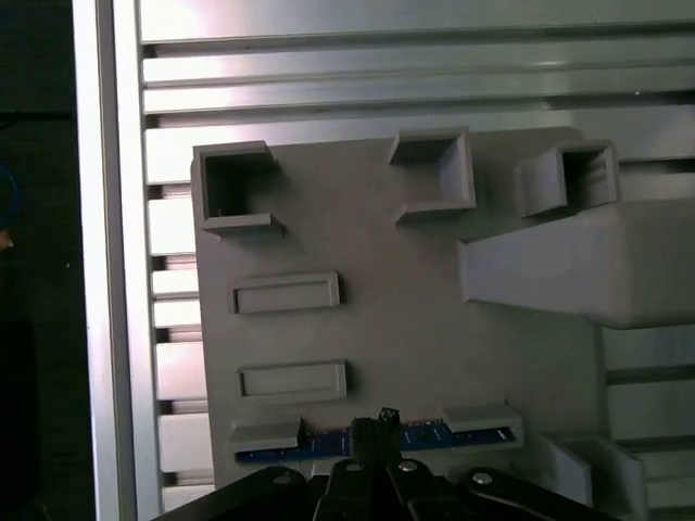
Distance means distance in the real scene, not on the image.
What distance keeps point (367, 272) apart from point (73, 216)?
3.581ft

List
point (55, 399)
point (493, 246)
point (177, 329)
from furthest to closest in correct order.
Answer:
point (55, 399), point (177, 329), point (493, 246)

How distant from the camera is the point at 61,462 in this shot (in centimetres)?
104.0

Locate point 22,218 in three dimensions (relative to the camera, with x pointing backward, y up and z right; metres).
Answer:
(-1.065, 0.120, -0.810)

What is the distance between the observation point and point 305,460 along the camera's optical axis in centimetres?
20.0

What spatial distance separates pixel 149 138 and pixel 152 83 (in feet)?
0.105

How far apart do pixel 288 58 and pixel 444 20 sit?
91 mm

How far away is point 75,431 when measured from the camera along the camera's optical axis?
1043mm

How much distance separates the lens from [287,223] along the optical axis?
233mm

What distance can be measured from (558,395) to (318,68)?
0.225 metres

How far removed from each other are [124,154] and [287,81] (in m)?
0.100

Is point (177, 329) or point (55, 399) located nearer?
point (177, 329)

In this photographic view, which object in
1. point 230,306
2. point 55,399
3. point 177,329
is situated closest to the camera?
point 230,306

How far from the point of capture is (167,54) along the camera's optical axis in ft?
0.796

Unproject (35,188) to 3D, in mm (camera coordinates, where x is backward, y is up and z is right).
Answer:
(-1068, 196, -780)

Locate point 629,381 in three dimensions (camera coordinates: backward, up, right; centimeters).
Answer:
(-24.3, -6.6, 16.2)

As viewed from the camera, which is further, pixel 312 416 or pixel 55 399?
pixel 55 399

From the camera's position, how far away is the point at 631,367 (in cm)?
24.2

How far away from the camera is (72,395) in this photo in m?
1.046

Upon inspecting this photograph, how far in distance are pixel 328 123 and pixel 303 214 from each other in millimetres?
54

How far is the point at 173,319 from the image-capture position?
23.7 centimetres

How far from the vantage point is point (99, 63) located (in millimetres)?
239
